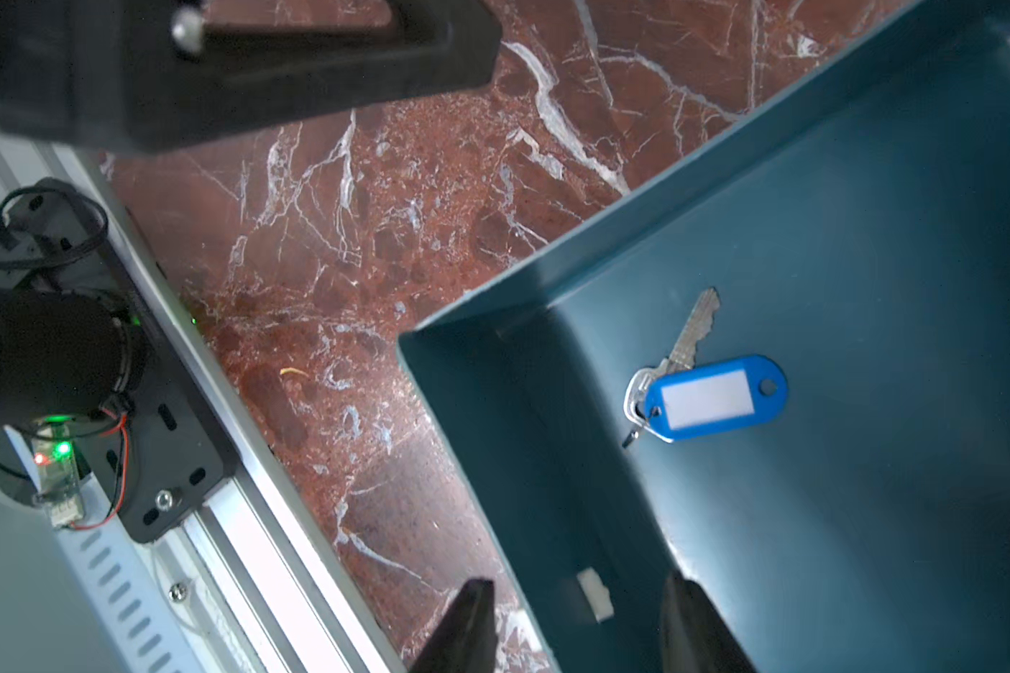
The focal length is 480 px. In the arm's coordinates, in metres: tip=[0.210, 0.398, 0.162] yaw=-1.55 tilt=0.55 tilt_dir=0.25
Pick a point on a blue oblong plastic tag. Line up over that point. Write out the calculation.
Blue oblong plastic tag: pixel (724, 396)
Spot straight below the gripper: (612, 487)
Gap right in the image: about 0.040 m
Gap up in the image: about 0.032 m
Image right, in the arm's axes = (cos(yaw), sin(yaw)) = (cos(-1.55), sin(-1.55)) = (0.021, -1.000)
Image up, in the arm's axes = (-sin(yaw), cos(yaw)) = (1.000, 0.021)
Move = gap right * image right + gap up * image up = 0.040 * (0.021, -1.000) + 0.032 * (1.000, 0.021) = (0.033, -0.039) m
Target = tip + move = (0.210, 0.398) + (0.033, -0.039) = (0.243, 0.359) m
Length of the move = sqrt(0.033^2 + (-0.039)^2) = 0.051 m
Lined up already (within 0.02 m)? 0.051 >= 0.02, so no
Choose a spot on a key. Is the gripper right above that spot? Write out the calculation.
Key: pixel (696, 330)
Spot straight below the gripper: (612, 487)
Gap right in the image: about 0.030 m
Gap up in the image: about 0.053 m
Image right, in the arm's axes = (cos(yaw), sin(yaw)) = (cos(-1.55), sin(-1.55)) = (0.021, -1.000)
Image up, in the arm's axes = (-sin(yaw), cos(yaw)) = (1.000, 0.021)
Move = gap right * image right + gap up * image up = 0.030 * (0.021, -1.000) + 0.053 * (1.000, 0.021) = (0.054, -0.029) m
Target = tip + move = (0.210, 0.398) + (0.054, -0.029) = (0.264, 0.369) m
Length of the move = sqrt(0.054^2 + (-0.029)^2) = 0.061 m
Lined up (within 0.02 m)? 0.061 >= 0.02, so no
